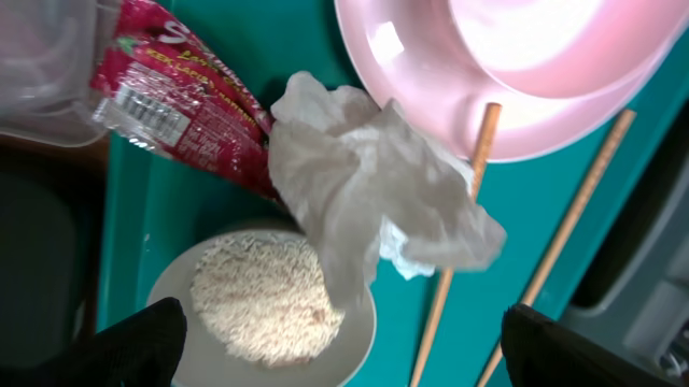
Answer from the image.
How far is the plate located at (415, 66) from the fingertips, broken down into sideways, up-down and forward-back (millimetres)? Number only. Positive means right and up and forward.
[+36, +52, +122]
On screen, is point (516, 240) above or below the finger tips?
above
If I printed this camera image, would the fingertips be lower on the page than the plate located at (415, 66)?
yes
